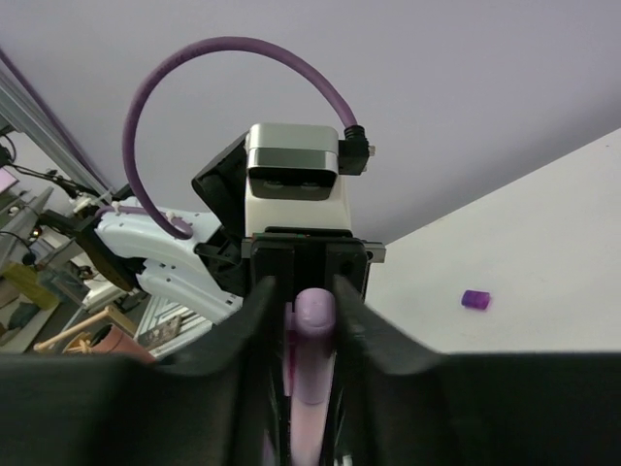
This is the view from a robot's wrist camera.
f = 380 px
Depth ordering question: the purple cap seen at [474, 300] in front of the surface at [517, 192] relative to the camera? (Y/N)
Y
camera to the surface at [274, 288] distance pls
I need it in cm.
13.2cm
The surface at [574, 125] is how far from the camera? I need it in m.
0.684m
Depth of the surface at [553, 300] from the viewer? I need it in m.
0.468m
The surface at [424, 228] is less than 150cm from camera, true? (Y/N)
Y
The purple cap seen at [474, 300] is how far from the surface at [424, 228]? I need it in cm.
21.6cm
